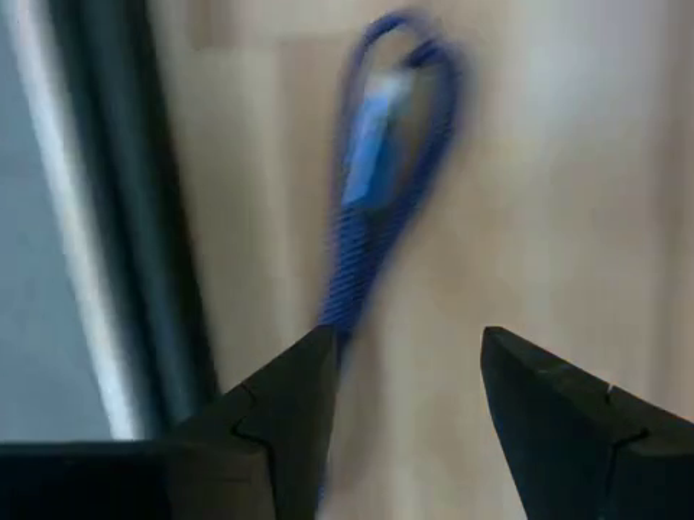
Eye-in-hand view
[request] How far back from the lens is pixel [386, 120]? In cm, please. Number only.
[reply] 12.6
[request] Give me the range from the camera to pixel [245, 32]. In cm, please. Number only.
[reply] 12.8
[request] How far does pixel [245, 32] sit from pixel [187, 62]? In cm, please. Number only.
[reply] 1.9
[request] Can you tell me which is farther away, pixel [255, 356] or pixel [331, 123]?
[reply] pixel [255, 356]
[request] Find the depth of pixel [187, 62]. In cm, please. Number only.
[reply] 13.2
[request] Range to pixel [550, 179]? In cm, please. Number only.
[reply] 12.6
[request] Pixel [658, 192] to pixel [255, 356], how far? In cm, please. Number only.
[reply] 12.7
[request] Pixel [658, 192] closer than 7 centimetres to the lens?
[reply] no
